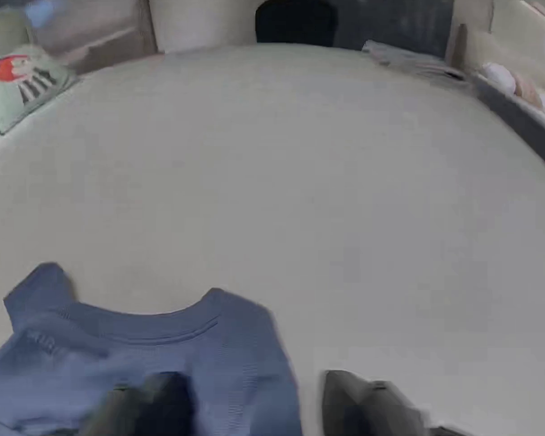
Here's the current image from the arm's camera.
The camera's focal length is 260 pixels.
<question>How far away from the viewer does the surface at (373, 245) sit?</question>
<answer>~15.7 centimeters</answer>
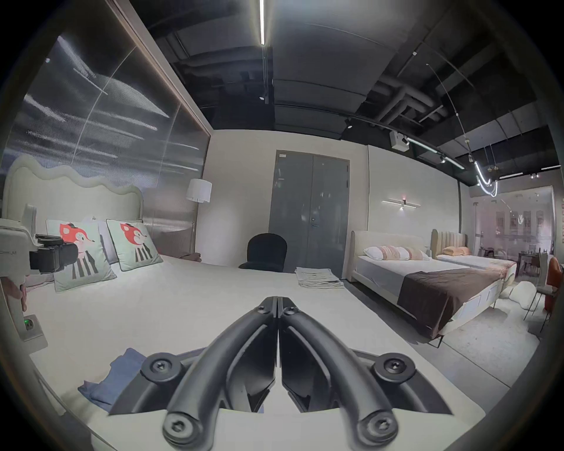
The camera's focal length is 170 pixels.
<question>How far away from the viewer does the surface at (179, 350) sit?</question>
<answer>~32.4 centimeters</answer>
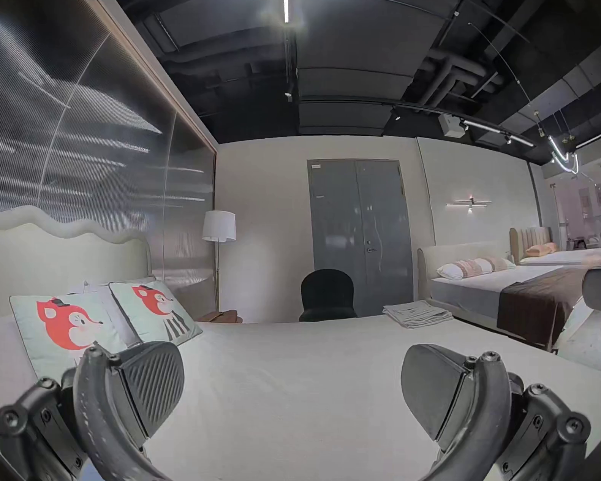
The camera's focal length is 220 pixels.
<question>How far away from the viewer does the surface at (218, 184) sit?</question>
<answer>~292.4 centimeters</answer>
